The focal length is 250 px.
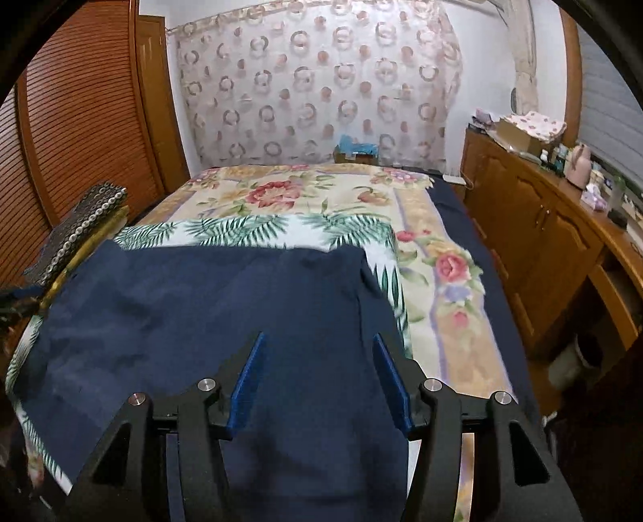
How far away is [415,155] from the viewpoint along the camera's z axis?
1.770m

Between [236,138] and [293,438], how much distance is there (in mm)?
2246

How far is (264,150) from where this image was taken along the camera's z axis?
1.966m

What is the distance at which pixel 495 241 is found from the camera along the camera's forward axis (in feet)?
4.274

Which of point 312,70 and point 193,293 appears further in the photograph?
point 312,70

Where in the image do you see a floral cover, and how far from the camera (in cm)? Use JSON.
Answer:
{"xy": [305, 196], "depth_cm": 104.9}

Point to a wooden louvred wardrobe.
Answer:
(79, 120)

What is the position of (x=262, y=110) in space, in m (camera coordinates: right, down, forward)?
(-0.467, -1.219, 1.740)

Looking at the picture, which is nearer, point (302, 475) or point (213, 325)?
point (302, 475)

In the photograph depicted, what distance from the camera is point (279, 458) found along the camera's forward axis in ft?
0.429

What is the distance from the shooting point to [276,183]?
1181 millimetres

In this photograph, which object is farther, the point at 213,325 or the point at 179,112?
the point at 179,112

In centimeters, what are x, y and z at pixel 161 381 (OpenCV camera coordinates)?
(-14.7, 10.8, 17.8)

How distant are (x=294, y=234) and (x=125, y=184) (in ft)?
3.773

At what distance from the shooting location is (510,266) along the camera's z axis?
3.663 ft

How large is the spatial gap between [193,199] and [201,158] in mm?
1280

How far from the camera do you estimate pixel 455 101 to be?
1.435m

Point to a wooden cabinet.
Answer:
(543, 224)

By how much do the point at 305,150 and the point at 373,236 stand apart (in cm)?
183.6

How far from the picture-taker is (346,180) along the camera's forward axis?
117.2 cm

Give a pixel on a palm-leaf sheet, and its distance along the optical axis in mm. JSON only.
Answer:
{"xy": [248, 232], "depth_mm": 357}
